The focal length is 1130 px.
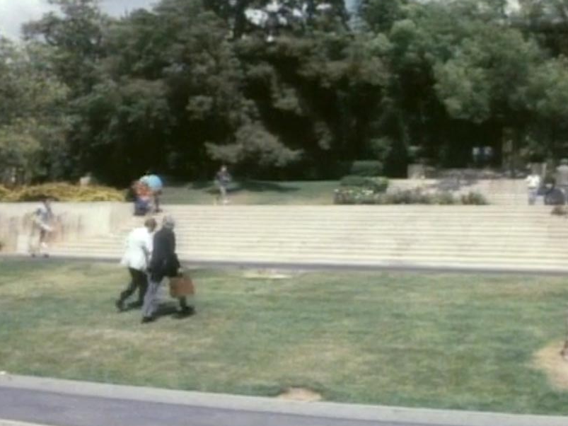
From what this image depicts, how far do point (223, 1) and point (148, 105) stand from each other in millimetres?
7218

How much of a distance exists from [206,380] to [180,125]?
24.6 meters

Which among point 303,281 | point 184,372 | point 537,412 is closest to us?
point 537,412

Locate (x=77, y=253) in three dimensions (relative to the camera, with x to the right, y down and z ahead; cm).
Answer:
(-551, 108, 3021)

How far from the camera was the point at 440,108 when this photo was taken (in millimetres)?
54048

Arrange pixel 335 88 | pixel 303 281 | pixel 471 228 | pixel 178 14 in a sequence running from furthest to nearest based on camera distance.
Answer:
pixel 335 88 > pixel 178 14 > pixel 471 228 > pixel 303 281

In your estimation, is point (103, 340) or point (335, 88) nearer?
point (103, 340)

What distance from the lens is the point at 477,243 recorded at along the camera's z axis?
28156 mm

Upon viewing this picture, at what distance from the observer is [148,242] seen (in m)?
18.4

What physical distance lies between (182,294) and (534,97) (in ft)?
97.7

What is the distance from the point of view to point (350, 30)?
50.8m

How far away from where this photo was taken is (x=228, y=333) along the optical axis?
54.2 feet

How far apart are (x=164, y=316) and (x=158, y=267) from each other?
103cm

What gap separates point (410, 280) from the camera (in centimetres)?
2122

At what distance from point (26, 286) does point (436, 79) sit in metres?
31.0

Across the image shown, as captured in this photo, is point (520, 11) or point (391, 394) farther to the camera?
point (520, 11)

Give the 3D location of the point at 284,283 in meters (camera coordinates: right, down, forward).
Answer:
(0.00, 1.34, 21.52)

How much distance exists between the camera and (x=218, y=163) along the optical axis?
3854cm

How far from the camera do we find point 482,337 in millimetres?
15513

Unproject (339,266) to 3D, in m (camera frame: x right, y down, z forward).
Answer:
(1.22, 1.18, 25.14)

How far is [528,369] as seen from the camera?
542 inches

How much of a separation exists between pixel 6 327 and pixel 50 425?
7.16m

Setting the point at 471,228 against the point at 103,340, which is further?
the point at 471,228
